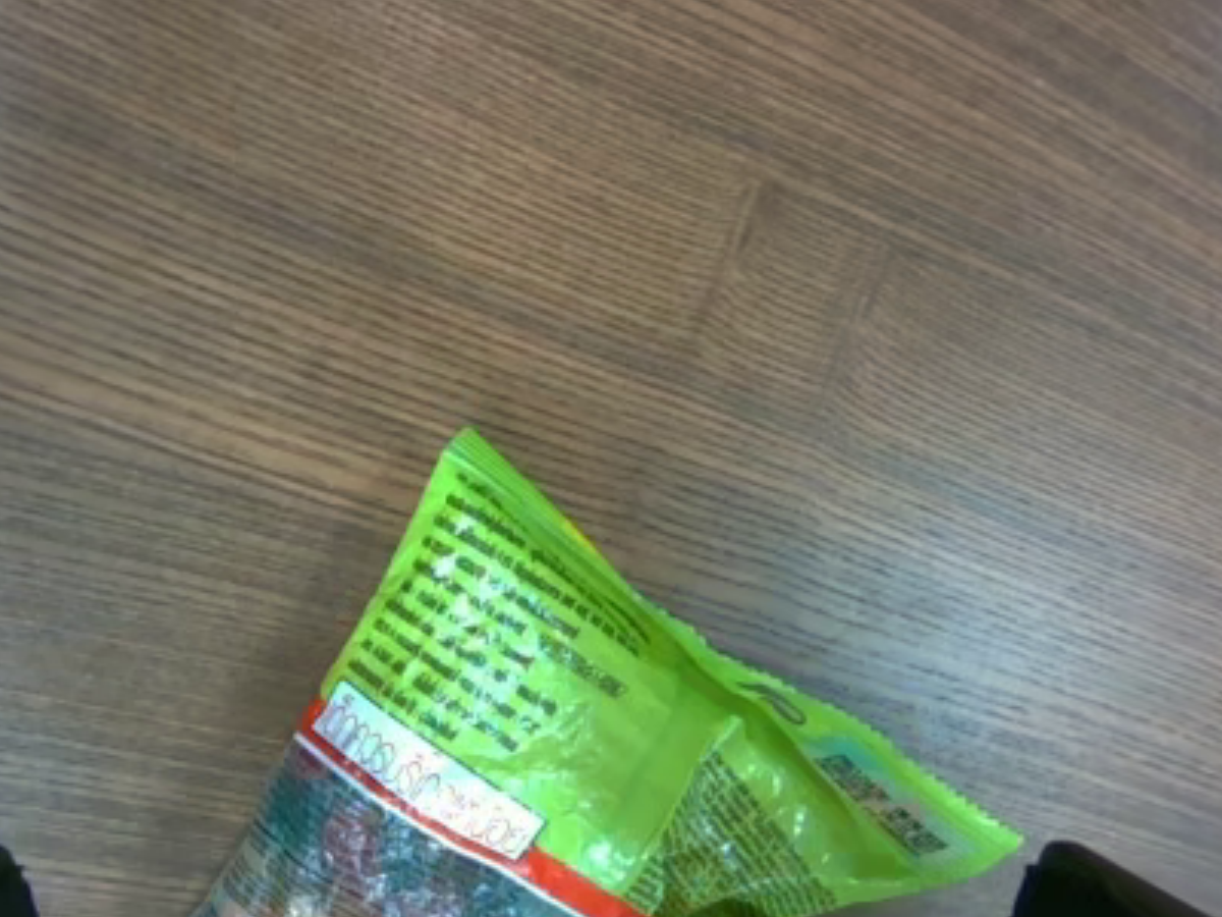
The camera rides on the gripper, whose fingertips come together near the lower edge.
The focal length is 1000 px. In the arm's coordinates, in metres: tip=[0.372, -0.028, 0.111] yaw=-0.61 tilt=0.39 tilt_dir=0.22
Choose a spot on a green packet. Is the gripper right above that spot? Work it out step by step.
Green packet: pixel (572, 811)
Where the gripper would land: (381, 624)
Error right in the picture ~ 0.033 m
Error up in the picture ~ -0.033 m
Picture right, in the arm's axes = (cos(yaw), sin(yaw)) = (cos(-0.61), sin(-0.61)) = (0.820, -0.573)
Picture up, in the arm's axes = (-sin(yaw), cos(yaw)) = (0.573, 0.820)
Move = error right * picture right + error up * picture up = 0.033 * (0.820, -0.573) + (-0.033) * (0.573, 0.820) = (0.008, -0.046) m
New position = tip + move = (0.372, -0.028) + (0.008, -0.046) = (0.380, -0.074) m
Length of the move = sqrt(0.008**2 + (-0.046)**2) = 0.047 m
Lined up (within 0.02 m)? 0.047 >= 0.02, so no
